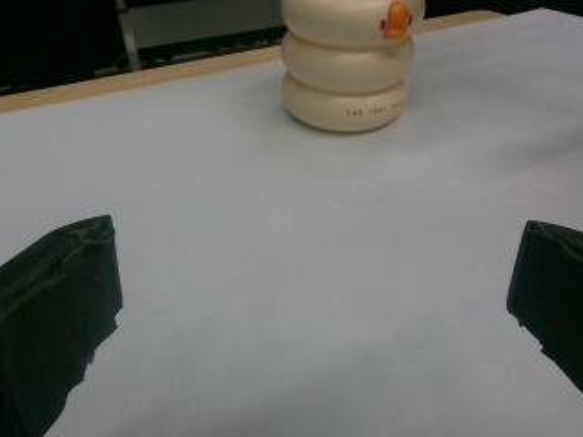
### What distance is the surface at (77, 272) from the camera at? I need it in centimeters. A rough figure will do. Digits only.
7

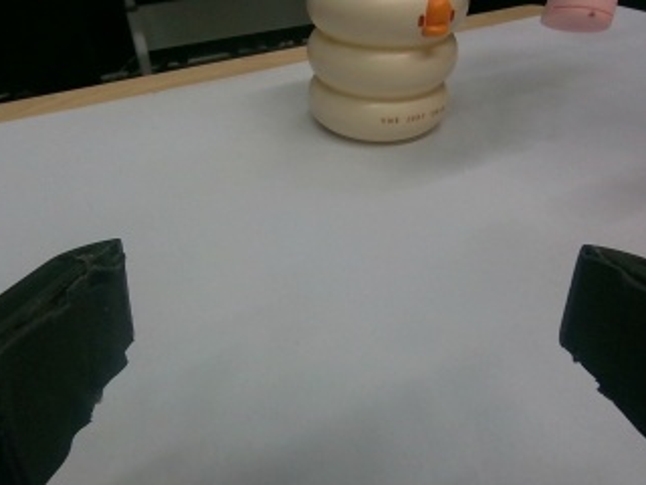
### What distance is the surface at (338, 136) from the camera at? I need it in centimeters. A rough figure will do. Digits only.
32

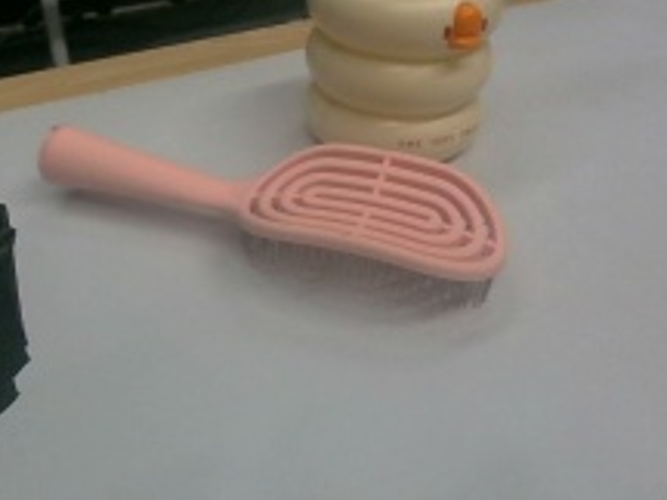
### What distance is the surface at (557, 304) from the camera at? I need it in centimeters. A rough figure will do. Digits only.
30

